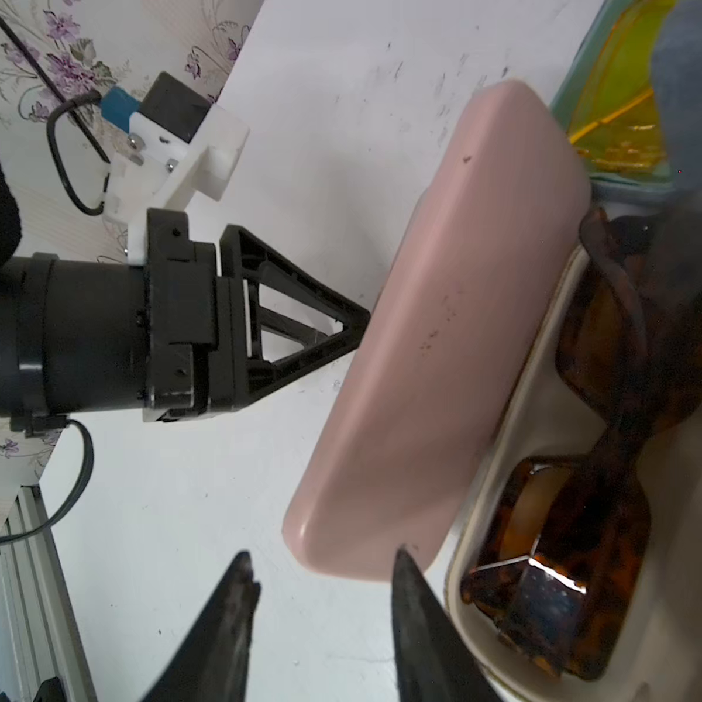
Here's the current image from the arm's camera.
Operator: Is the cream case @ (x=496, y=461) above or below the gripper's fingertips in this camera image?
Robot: above
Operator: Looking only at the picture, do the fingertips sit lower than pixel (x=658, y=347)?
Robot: yes
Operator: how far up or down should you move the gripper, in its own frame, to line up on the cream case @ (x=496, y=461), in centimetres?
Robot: down 2.1 cm
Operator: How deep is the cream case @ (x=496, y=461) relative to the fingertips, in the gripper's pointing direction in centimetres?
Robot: 6.2 cm
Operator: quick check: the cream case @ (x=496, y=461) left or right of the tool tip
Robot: right
